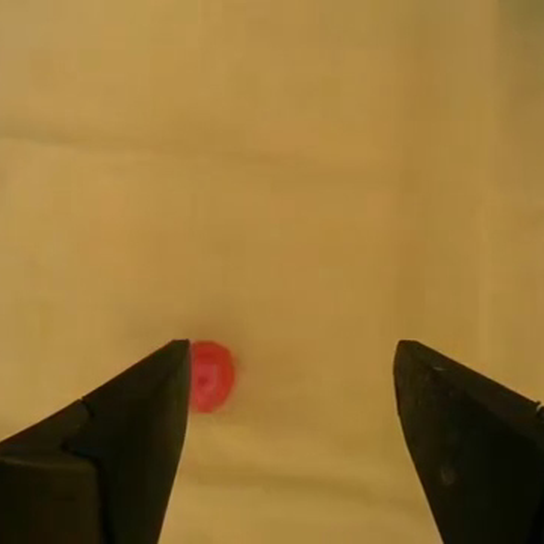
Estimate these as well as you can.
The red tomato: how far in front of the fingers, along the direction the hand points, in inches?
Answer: 2.2 inches
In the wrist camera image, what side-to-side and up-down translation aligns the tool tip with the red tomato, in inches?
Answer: Left 1.0 inches / down 1.4 inches
